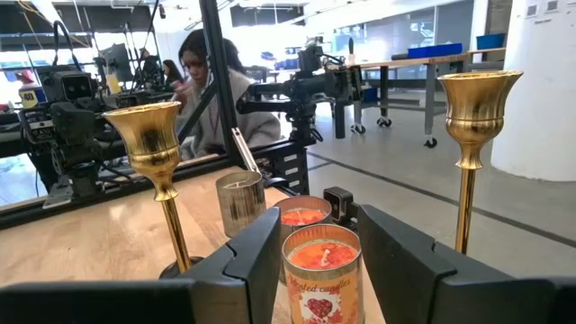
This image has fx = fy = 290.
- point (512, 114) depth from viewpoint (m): 1.96
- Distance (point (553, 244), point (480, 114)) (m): 1.84
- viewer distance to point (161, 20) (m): 4.35
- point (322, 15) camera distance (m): 4.96
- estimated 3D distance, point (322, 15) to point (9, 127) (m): 4.93
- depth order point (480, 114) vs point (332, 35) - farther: point (332, 35)
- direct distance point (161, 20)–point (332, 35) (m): 2.75
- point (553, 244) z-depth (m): 1.44
